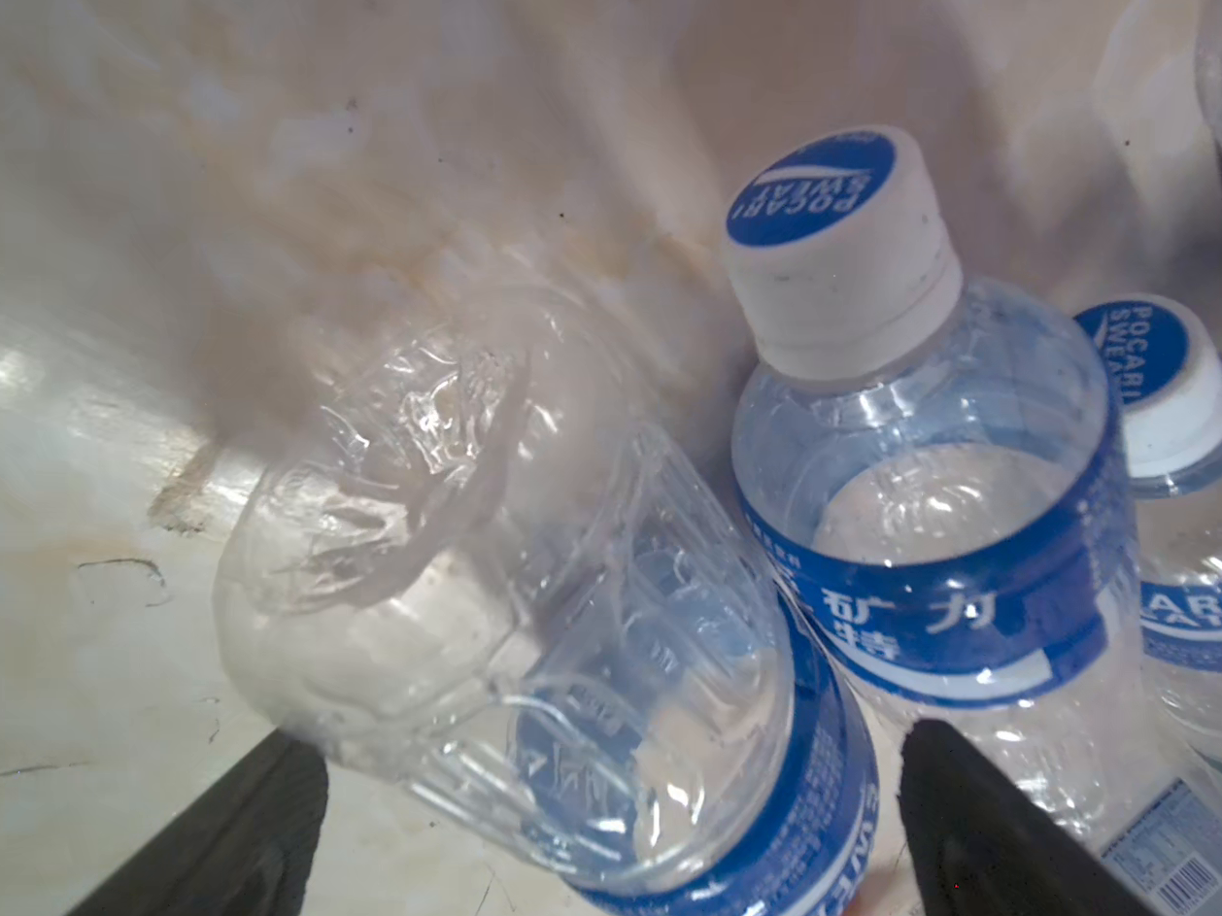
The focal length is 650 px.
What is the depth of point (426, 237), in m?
0.110
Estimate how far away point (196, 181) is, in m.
0.096
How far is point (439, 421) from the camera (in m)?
0.119
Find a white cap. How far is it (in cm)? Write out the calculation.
Pixel: (844, 273)
Edge pixels: (802, 147), (878, 369)
Size in pixels = √((878 − 802)² + (369 − 147)²) = 235 px
Real size ≈ 3.3 cm
Distance = focal length × real size ÷ size in pixels = 650 × 3.3 ÷ 235 = 9.1 cm
